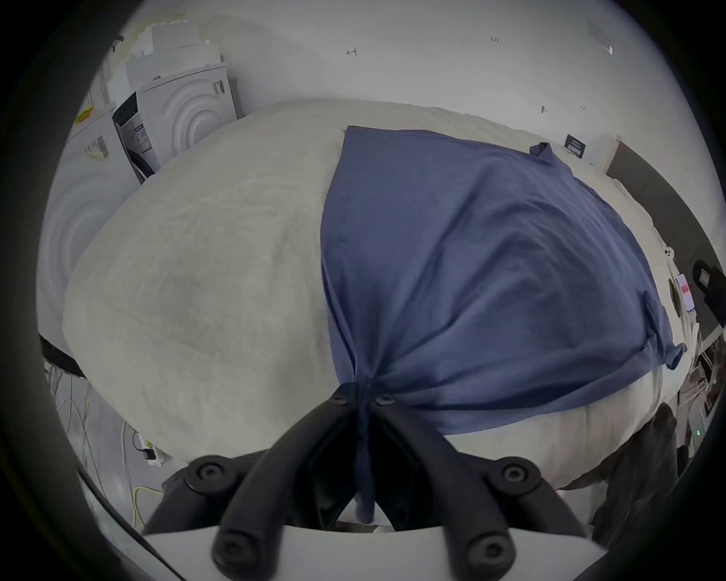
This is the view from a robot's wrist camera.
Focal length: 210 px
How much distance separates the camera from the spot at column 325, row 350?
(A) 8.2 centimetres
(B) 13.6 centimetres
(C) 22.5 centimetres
B
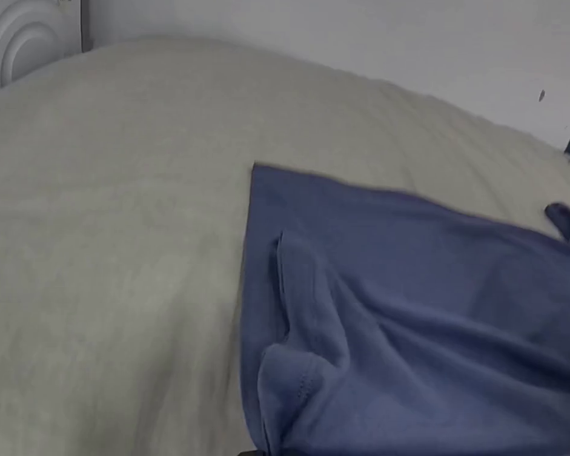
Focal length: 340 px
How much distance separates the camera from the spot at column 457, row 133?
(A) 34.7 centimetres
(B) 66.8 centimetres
B
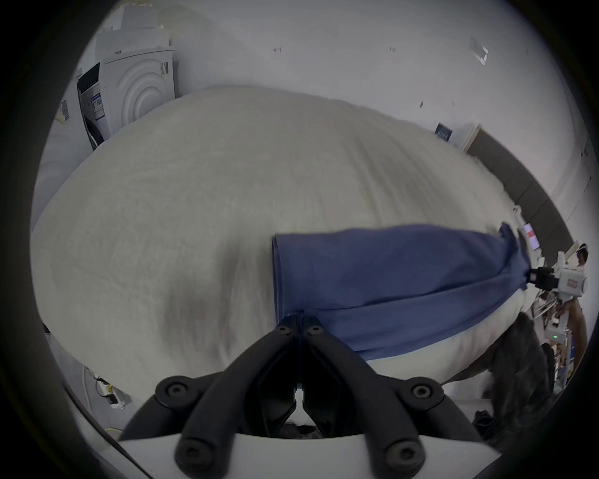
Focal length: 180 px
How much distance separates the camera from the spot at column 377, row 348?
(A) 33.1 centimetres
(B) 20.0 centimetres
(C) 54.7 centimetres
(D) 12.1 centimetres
D
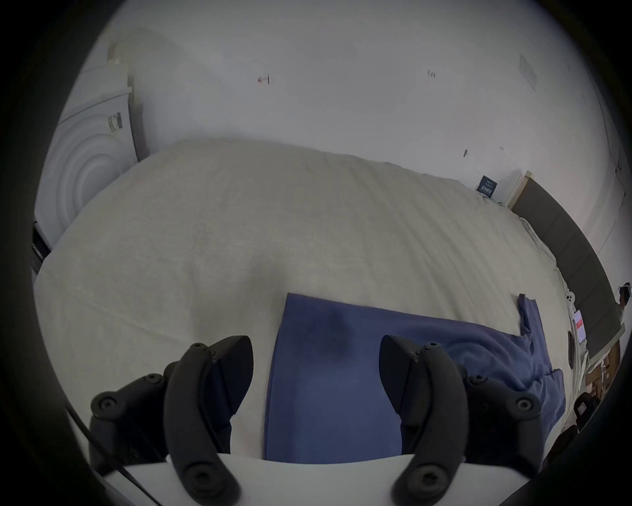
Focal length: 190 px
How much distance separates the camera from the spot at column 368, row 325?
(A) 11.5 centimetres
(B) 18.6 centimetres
B
